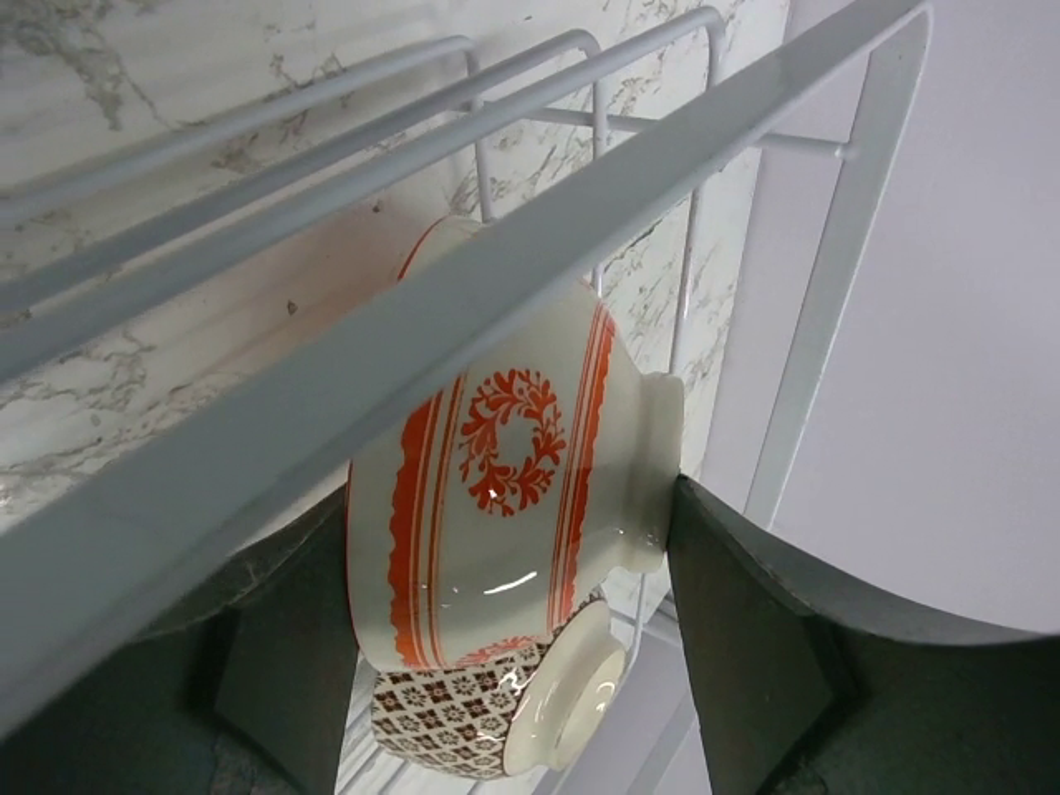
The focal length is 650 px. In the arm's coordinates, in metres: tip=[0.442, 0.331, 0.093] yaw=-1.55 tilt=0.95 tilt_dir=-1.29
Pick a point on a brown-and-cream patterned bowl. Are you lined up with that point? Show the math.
Brown-and-cream patterned bowl: at (514, 713)
Where the gripper would land if it went straight down: (304, 377)
Offset right in the picture ≈ 0.004 m
Offset up in the picture ≈ -0.116 m
Picture right, in the arm's axes = (cos(yaw), sin(yaw)) = (cos(-1.55), sin(-1.55)) = (0.021, -1.000)
Picture up, in the arm's axes = (-sin(yaw), cos(yaw)) = (1.000, 0.021)
Move = offset right × picture right + offset up × picture up = 0.004 × (0.021, -1.000) + (-0.116) × (1.000, 0.021) = (-0.116, -0.006) m
New position = tip + move = (0.442, 0.331) + (-0.116, -0.006) = (0.326, 0.325) m
Length of the move = √((-0.116)² + (-0.006)²) = 0.116 m
Lined up (within 0.02 m)? 0.116 ≥ 0.02, so no
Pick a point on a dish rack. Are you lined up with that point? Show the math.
Dish rack: at (484, 285)
Where the gripper would land if it went straight down: (304, 377)
Offset right in the picture ≈ -0.049 m (measured in the arm's xy plane; from this camera angle, the point appears right of the landing spot)
Offset up in the picture ≈ 0.083 m
Picture right, in the arm's axes = (cos(yaw), sin(yaw)) = (cos(-1.55), sin(-1.55)) = (0.021, -1.000)
Picture up, in the arm's axes = (-sin(yaw), cos(yaw)) = (1.000, 0.021)
Move = offset right × picture right + offset up × picture up = -0.049 × (0.021, -1.000) + 0.083 × (1.000, 0.021) = (0.082, 0.051) m
New position = tip + move = (0.442, 0.331) + (0.082, 0.051) = (0.524, 0.382) m
Length of the move = √(0.082² + 0.051²) = 0.097 m
Lined up (within 0.02 m)? 0.097 ≥ 0.02, so no
